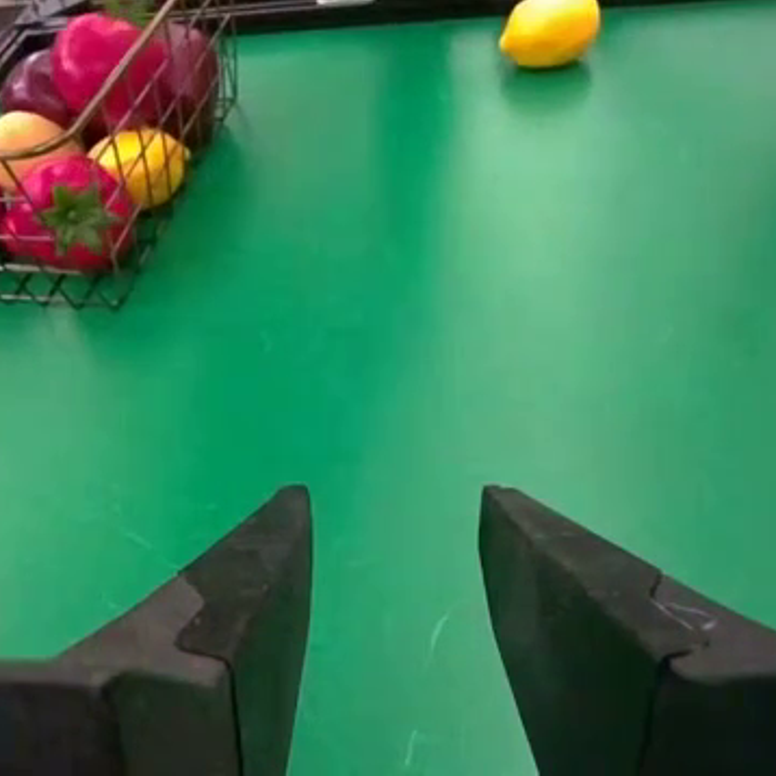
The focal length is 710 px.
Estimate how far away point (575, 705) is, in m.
0.074
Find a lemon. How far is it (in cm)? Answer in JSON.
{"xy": [551, 48], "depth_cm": 49.7}
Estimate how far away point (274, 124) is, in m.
0.523
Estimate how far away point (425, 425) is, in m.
0.337
